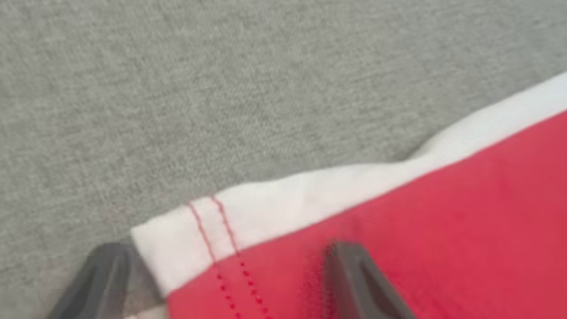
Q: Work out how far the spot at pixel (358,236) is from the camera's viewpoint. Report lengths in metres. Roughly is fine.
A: 0.11 metres
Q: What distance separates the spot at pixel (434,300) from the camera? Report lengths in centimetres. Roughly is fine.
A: 11 centimetres
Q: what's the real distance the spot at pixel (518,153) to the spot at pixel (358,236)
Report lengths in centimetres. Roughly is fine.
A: 6 centimetres
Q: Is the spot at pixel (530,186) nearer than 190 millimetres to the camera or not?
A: yes
